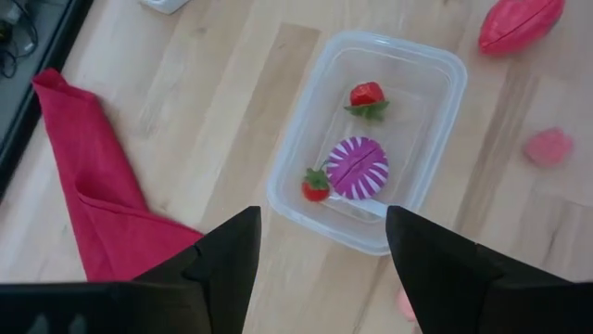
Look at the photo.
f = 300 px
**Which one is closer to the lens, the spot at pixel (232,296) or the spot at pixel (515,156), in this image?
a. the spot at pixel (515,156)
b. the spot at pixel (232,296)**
b.

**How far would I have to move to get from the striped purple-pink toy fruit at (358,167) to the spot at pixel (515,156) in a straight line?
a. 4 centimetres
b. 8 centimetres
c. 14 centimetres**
c.

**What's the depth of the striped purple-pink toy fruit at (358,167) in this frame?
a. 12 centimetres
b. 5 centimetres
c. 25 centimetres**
c.

